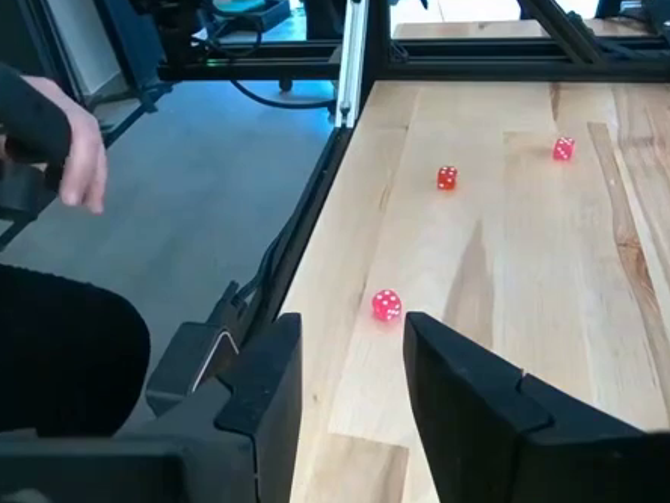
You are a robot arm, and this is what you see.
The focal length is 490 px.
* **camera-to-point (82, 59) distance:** 2422 mm.
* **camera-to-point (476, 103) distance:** 501 mm.
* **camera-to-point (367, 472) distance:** 242 mm.
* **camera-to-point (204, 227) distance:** 1698 mm.
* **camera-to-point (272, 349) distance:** 85 mm.
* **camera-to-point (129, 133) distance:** 2278 mm.
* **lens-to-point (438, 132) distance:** 469 mm.
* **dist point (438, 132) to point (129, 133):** 2156 mm.
